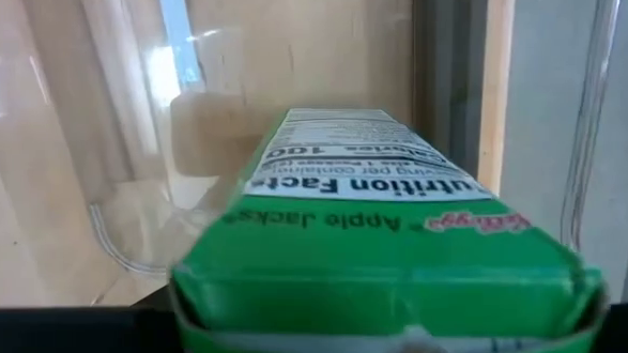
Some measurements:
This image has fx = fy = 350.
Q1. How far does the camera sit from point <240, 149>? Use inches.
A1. 6.1 in.

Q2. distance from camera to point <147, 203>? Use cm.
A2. 15.7 cm.

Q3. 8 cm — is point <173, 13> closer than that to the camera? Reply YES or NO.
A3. NO.

